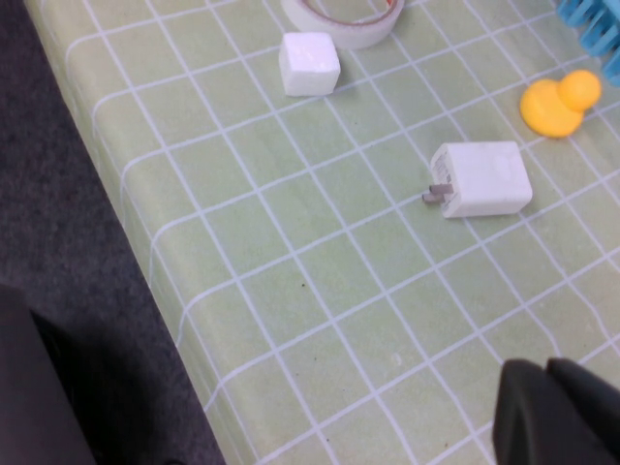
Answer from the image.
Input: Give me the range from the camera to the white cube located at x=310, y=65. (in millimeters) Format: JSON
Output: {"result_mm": 380}
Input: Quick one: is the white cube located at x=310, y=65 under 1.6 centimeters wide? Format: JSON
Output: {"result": false}
